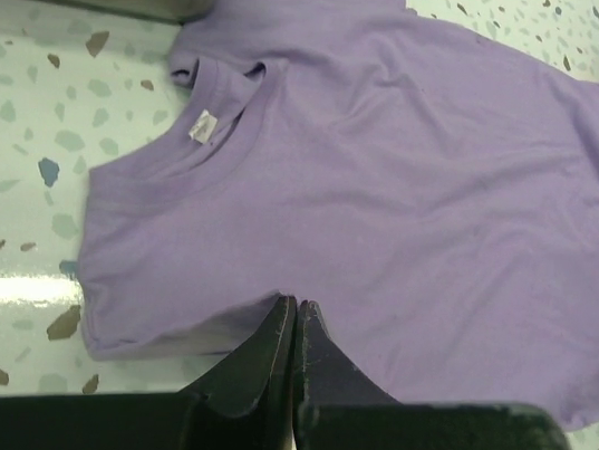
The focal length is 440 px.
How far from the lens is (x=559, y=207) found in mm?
487

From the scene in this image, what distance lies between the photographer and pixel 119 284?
31.0 cm

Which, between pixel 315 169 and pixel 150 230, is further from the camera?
pixel 315 169

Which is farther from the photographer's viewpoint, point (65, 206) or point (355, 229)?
point (355, 229)

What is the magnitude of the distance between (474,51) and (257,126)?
30.4 cm

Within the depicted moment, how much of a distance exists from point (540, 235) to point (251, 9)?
38.0 cm

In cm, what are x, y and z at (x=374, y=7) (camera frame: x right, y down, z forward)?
(8.2, -23.8, 47.5)

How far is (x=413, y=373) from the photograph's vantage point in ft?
1.19

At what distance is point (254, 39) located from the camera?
40.9cm

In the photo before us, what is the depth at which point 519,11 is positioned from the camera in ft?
1.87

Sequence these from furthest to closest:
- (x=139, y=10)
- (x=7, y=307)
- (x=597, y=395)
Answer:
(x=597, y=395), (x=139, y=10), (x=7, y=307)

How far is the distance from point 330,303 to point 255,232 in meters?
0.08

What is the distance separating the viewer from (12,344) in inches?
11.01

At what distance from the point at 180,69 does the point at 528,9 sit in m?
0.49

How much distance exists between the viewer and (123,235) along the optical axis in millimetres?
321

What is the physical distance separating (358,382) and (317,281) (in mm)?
280

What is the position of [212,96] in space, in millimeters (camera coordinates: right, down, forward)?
(-69, -102, 353)

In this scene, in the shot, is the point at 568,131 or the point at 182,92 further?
the point at 568,131

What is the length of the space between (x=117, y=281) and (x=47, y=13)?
0.22 meters

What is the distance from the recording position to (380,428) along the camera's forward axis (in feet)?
0.10

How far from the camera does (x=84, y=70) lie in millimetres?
348

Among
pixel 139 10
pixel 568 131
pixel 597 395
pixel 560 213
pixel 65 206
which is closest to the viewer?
pixel 65 206

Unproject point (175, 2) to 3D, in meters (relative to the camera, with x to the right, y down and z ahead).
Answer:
(-0.097, -0.175, 0.351)
